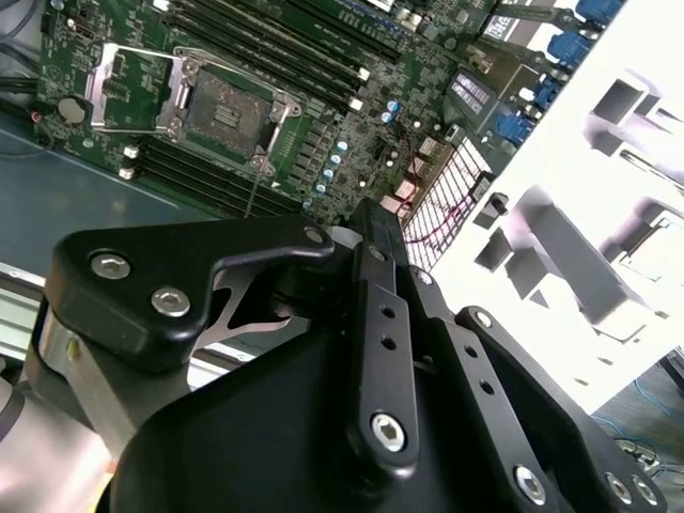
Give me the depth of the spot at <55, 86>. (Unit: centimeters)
32.9 centimeters
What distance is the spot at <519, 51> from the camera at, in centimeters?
22.0 centimeters
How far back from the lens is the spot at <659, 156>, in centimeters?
35.2 centimeters
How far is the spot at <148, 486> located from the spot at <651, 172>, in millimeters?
434 millimeters
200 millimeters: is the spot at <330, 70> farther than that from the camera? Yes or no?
Yes
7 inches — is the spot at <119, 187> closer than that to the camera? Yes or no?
No
